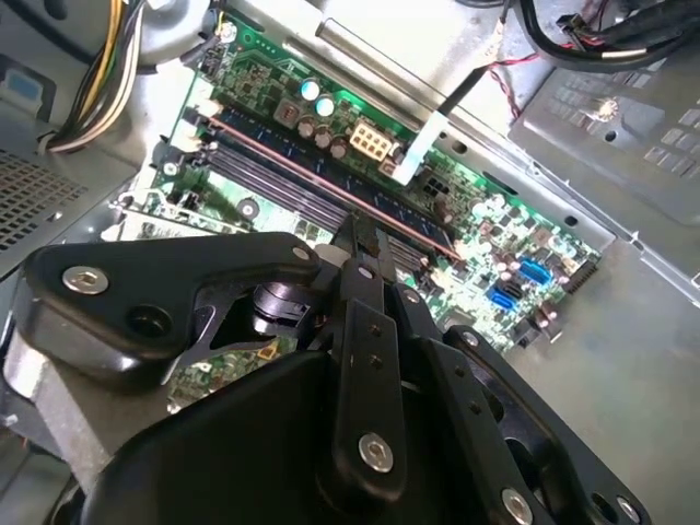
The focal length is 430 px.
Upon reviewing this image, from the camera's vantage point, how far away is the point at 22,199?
168mm

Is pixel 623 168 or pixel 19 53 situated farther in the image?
pixel 19 53

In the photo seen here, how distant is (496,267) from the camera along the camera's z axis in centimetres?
25.7

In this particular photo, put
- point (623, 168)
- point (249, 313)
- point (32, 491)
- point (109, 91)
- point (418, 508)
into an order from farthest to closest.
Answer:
point (32, 491)
point (109, 91)
point (623, 168)
point (249, 313)
point (418, 508)

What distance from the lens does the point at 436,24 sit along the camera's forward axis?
206 mm

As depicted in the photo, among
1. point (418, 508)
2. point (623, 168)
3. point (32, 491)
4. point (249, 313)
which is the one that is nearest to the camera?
point (418, 508)

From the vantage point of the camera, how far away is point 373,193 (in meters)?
0.216

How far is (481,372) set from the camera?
0.356 feet

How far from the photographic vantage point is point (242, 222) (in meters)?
0.239

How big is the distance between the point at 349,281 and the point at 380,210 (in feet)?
0.313

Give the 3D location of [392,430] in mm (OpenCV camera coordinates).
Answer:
(7, 27, 68)

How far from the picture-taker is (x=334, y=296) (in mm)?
112

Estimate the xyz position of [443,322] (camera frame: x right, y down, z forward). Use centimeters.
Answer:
(6.1, 3.9, 27.8)

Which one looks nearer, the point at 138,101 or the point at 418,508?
the point at 418,508

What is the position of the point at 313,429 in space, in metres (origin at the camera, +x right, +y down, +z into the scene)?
(-0.006, 0.027, 0.071)

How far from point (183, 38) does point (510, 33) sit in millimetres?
152

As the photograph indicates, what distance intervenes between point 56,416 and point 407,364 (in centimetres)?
6.9

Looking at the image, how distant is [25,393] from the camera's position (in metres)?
0.069

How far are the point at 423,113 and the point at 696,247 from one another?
0.142 metres

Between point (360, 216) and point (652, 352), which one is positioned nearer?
point (360, 216)

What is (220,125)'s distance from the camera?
186 millimetres

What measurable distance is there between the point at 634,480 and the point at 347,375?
0.615 ft

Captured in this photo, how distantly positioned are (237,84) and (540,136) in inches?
5.65
